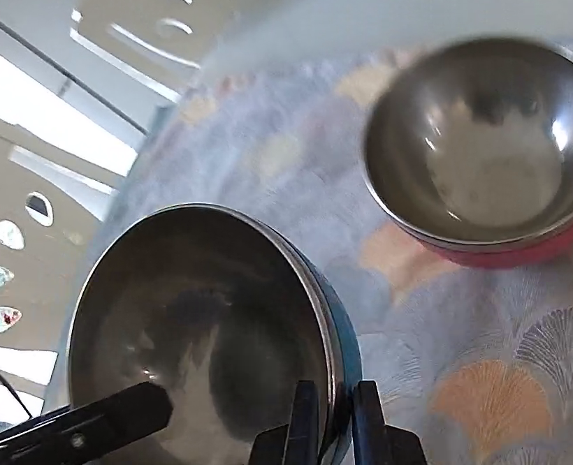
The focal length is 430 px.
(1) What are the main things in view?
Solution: Two metal-lined bowls, black gripper fingers, a patterned surface and pale chair-like objects
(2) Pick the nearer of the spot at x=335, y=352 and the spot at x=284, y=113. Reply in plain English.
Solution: Of the spot at x=335, y=352 and the spot at x=284, y=113, the camera is closer to the spot at x=335, y=352.
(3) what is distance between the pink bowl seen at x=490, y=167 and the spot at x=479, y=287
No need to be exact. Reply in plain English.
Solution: From the pink bowl seen at x=490, y=167 to the spot at x=479, y=287 it is 0.06 metres.
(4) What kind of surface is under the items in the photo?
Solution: It is a grey-blue surface with a fan-like pattern, partly in orange.
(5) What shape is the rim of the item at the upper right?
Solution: Its rim is round.
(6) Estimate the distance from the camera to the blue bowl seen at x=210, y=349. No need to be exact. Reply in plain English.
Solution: Measured from the camera, the blue bowl seen at x=210, y=349 is 0.18 metres away.
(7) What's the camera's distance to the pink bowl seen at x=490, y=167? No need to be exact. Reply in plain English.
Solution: The pink bowl seen at x=490, y=167 lies at roughly 0.20 metres from the camera.
